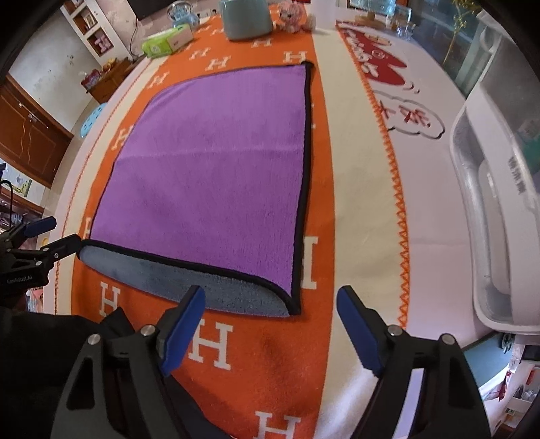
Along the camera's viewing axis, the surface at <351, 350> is 14.9cm out.
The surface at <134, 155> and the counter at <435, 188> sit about 39.8cm from each other.
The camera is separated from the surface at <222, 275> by 15.6cm.
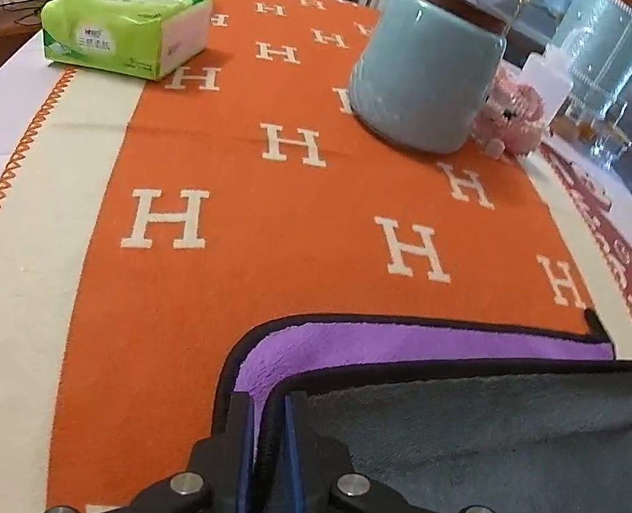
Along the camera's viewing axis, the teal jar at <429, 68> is 27.9cm out.
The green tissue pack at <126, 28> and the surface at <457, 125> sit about 28.0cm from each other.
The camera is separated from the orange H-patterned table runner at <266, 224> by 23.4cm.
